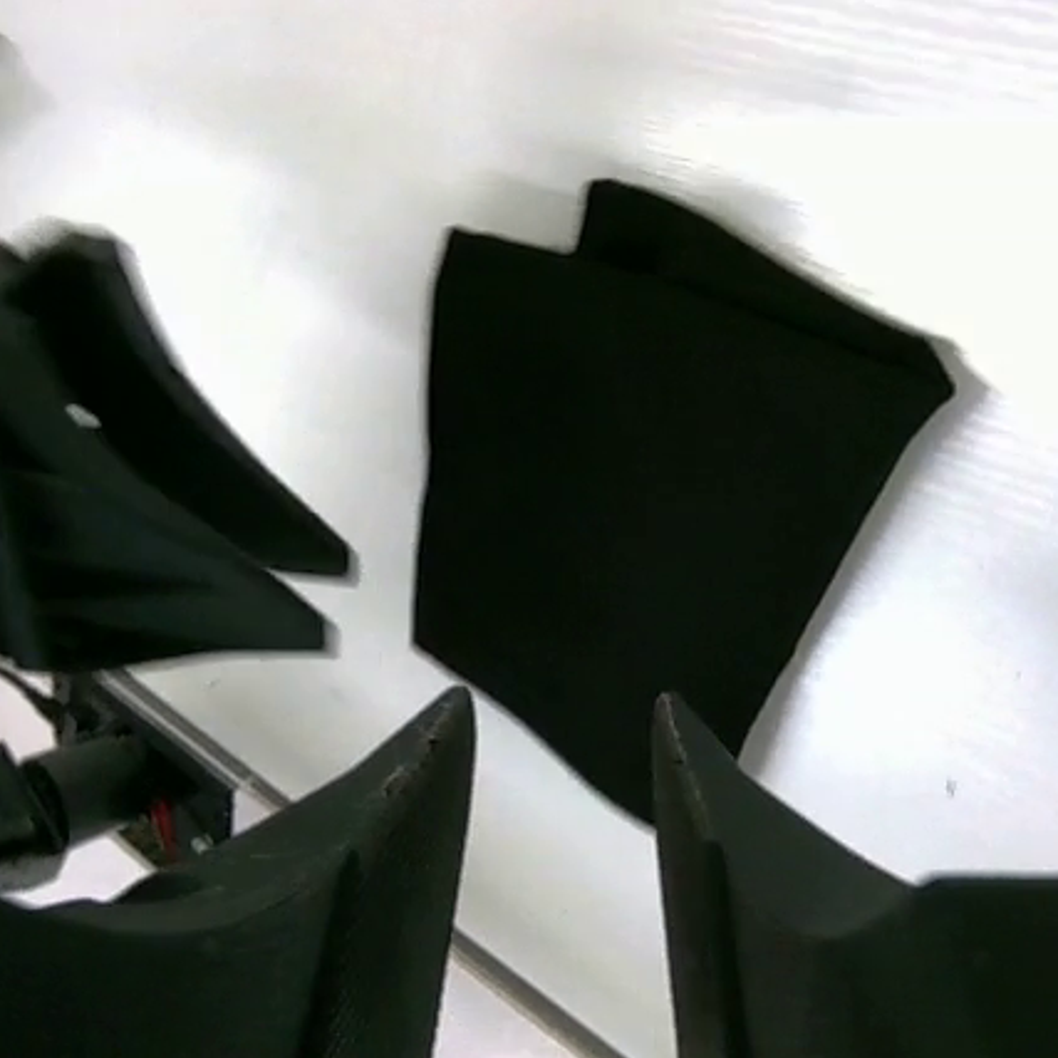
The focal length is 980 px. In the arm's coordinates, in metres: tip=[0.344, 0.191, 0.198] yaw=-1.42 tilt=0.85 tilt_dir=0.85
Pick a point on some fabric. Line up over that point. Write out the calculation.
Fabric: pixel (672, 424)
Where the gripper would land: (947, 519)
Offset right in the picture ≈ -0.090 m
Offset up in the picture ≈ 0.024 m
Picture right, in the arm's axes = (cos(yaw), sin(yaw)) = (cos(-1.42), sin(-1.42)) = (0.150, -0.989)
Picture up, in the arm's axes = (-sin(yaw), cos(yaw)) = (0.989, 0.150)
Move = offset right × picture right + offset up × picture up = -0.090 × (0.150, -0.989) + 0.024 × (0.989, 0.150) = (0.010, 0.093) m
Goal = tip + move = (0.344, 0.191) + (0.010, 0.093) = (0.354, 0.284) m
Length of the move = √(0.010² + 0.093²) = 0.094 m
Already lined up (within 0.02 m)? 0.094 ≥ 0.02, so no
